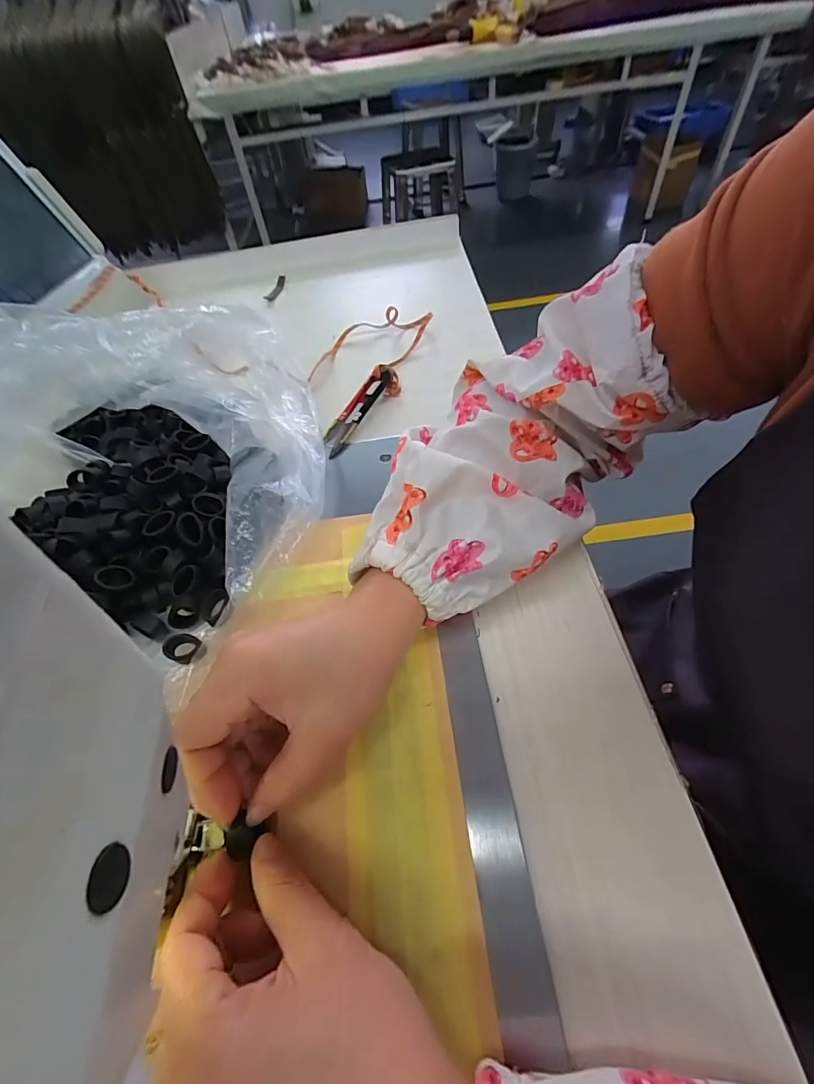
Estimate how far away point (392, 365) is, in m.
0.408
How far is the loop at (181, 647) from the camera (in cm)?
25.1
